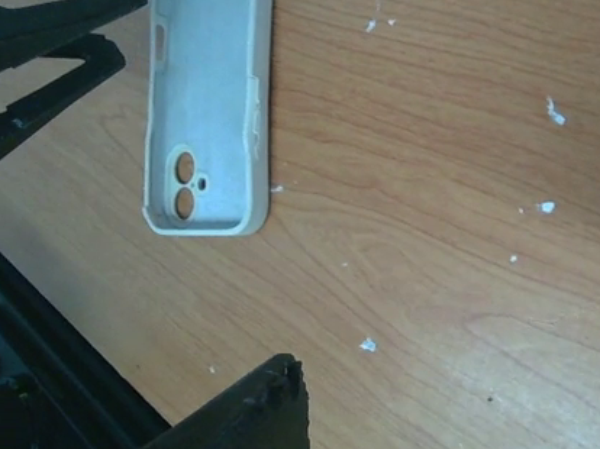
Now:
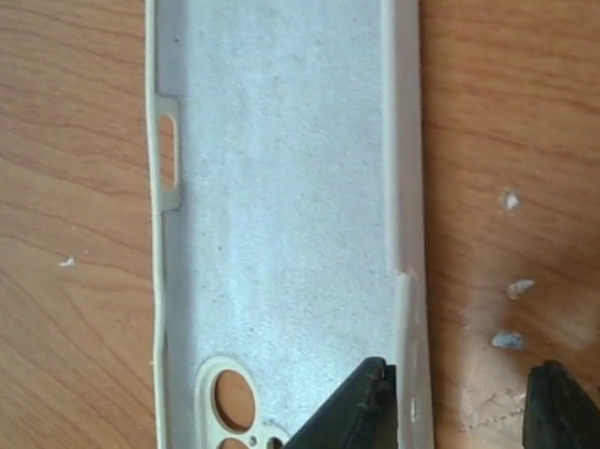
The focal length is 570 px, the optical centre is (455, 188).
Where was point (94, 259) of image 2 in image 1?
[302, 186]
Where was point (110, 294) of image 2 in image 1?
[314, 211]
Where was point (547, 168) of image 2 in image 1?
out of view
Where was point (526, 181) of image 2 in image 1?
out of view
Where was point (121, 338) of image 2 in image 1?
[319, 243]
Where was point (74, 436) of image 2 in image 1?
[268, 314]
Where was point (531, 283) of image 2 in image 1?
out of view
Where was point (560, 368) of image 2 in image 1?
on the gripper
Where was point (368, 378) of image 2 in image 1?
on the gripper
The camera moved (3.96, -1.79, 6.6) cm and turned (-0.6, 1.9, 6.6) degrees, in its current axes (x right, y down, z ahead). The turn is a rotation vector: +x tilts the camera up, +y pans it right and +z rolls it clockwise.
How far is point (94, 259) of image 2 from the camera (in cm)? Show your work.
In image 1: (302, 186)
Lens distortion: small
With the camera's turn undone = (302, 186) rotated by (0.6, -1.9, -6.6) degrees = (282, 199)
Shift in x = 282 - 94 = 188 px
Pixels from centre = 282 - 455 = -173 px
Depth = (focal length * move right - pixels from centre * move ahead) / shift = (570 * 3.96 - (-173) * 6.6) / 188 = (2257.2 - (-1141.8)) / 188 = 3399 / 188 = 18.1 cm
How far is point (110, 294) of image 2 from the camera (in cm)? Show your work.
In image 1: (314, 211)
Lens distortion: small
With the camera's turn undone = (314, 211) rotated by (0.6, -1.9, -6.6) degrees = (297, 222)
Shift in x = 297 - 110 = 187 px
Pixels from centre = 297 - 455 = -158 px
Depth = (focal length * move right - pixels from centre * move ahead) / shift = (570 * 3.96 - (-158) * 6.6) / 187 = (2257.2 - (-1042.8)) / 187 = 3300 / 187 = 17.6 cm
